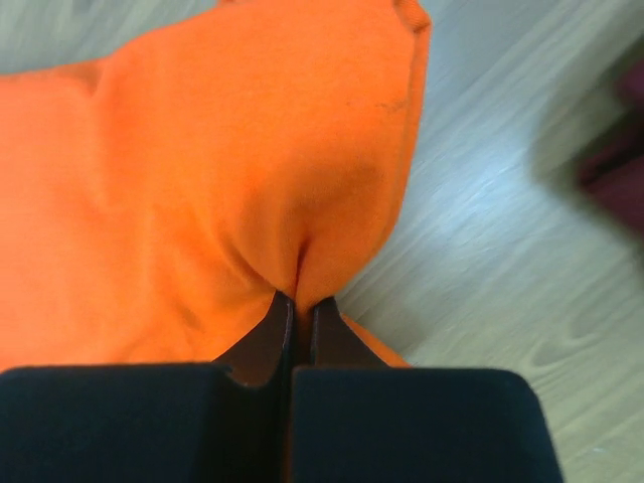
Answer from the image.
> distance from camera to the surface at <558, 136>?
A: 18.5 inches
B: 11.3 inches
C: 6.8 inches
C
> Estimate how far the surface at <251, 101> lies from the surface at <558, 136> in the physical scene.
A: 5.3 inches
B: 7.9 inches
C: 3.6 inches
A
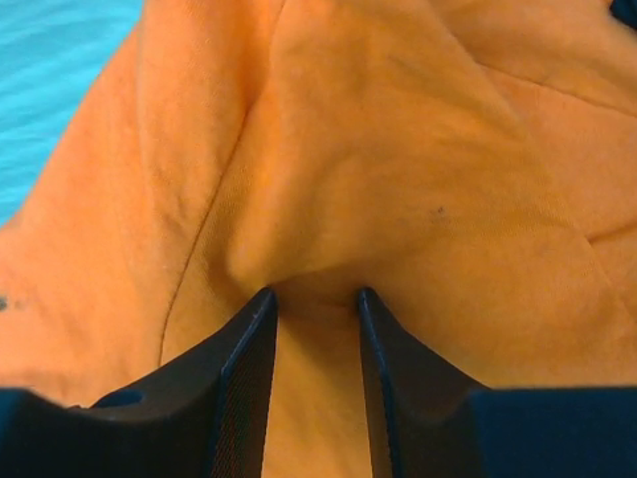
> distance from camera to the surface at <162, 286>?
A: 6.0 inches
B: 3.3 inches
A
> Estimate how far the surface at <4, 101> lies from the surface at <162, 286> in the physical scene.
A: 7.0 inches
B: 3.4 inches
B
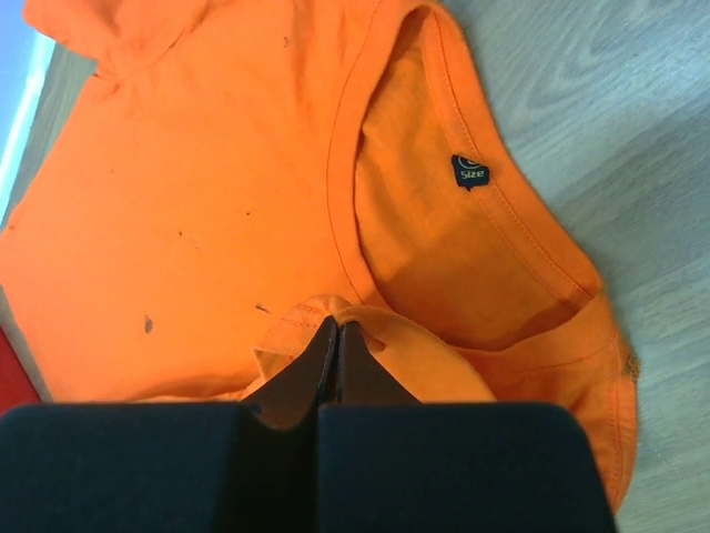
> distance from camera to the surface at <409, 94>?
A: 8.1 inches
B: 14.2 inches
A
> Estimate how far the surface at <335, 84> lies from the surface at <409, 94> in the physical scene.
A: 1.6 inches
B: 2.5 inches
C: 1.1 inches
A
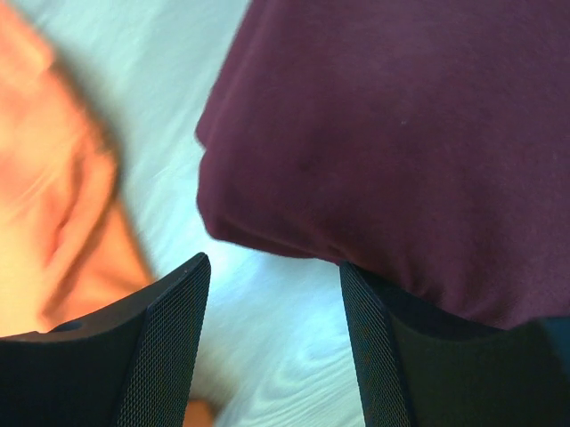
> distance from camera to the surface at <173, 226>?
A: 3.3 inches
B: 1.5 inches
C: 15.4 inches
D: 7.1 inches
D
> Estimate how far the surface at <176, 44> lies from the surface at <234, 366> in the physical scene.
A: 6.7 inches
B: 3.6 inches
A
